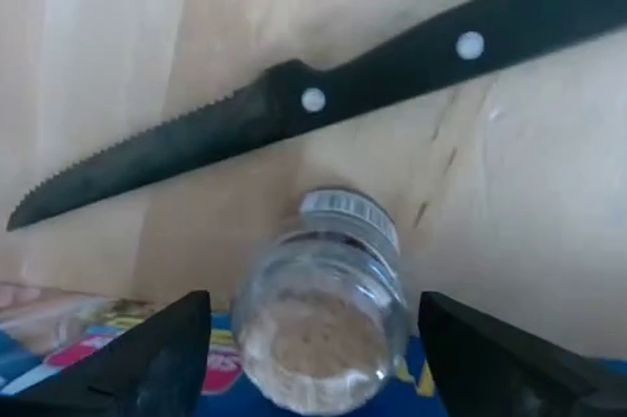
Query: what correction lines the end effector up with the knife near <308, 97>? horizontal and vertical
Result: Left by 2 mm; up by 51 mm.
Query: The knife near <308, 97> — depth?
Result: About 112 mm.
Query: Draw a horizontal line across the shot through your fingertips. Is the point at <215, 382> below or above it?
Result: Below.
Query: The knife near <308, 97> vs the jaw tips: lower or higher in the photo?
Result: Higher.
